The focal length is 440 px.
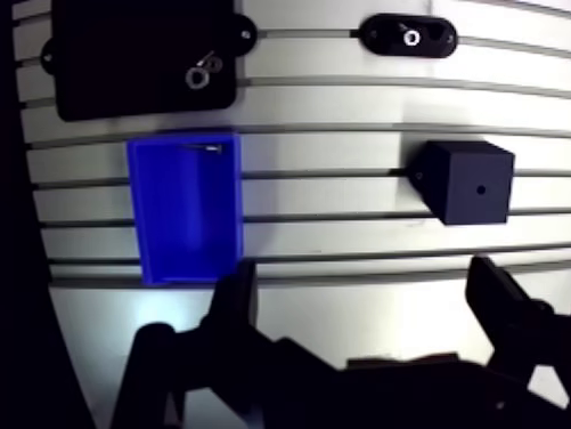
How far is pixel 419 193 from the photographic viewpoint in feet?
1.543

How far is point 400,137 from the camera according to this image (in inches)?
18.06

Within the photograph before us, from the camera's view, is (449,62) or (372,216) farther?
(372,216)

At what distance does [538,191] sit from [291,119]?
319mm

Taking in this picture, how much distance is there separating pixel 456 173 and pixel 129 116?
1.128ft

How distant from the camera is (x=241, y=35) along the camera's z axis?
1.352 feet

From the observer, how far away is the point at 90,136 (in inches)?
17.97

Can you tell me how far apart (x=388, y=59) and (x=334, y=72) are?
0.059 m

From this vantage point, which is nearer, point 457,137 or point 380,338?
point 457,137

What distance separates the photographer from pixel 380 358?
545 mm

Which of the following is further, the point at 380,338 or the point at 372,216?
the point at 380,338

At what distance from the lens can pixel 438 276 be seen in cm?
51.1

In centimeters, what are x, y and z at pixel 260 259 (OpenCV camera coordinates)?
(-2.9, 5.3, 51.1)

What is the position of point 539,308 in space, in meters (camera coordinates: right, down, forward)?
(0.082, 0.030, 0.122)

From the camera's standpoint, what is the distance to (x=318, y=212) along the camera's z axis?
486 millimetres

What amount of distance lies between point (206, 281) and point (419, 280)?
0.251 meters

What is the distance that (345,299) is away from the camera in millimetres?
512
